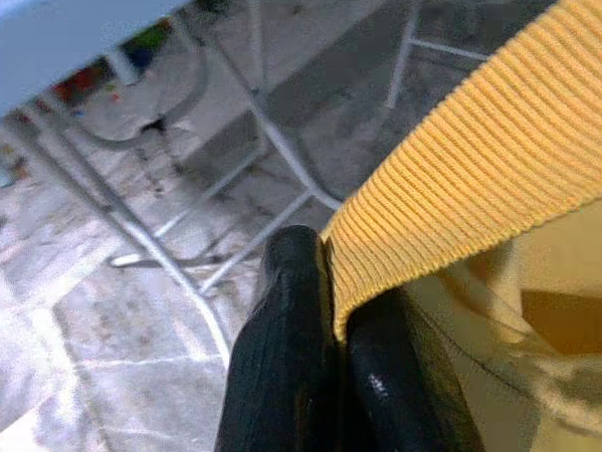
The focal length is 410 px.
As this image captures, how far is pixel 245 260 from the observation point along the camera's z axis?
0.930 meters

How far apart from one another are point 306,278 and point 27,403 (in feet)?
3.483

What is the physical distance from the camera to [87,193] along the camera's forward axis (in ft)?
1.939

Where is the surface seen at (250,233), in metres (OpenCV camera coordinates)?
(-0.121, 0.018, 0.973)

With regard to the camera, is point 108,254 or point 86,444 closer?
point 86,444

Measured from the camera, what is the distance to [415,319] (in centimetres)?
6.3

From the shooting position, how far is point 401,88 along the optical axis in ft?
3.835

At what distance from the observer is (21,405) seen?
0.863m

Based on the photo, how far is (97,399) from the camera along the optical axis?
2.716 ft

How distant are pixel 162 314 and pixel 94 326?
173mm

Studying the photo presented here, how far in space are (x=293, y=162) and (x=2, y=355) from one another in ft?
2.744

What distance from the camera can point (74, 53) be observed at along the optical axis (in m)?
0.219

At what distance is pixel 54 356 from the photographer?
913mm

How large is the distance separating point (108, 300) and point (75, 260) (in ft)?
0.643

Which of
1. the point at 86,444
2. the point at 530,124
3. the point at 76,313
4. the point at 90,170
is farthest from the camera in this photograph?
the point at 76,313

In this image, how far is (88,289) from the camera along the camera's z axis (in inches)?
39.41

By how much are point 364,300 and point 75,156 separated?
2.184 feet

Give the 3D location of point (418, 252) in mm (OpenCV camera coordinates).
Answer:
(18, 4, 60)

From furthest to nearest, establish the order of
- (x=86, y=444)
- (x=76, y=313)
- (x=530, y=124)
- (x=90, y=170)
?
(x=76, y=313)
(x=86, y=444)
(x=90, y=170)
(x=530, y=124)

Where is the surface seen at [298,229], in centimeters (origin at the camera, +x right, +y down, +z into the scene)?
(0.0, 0.1, 7.9)

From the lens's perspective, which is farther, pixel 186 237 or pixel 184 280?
pixel 186 237

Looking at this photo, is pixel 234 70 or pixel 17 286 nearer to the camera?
pixel 234 70
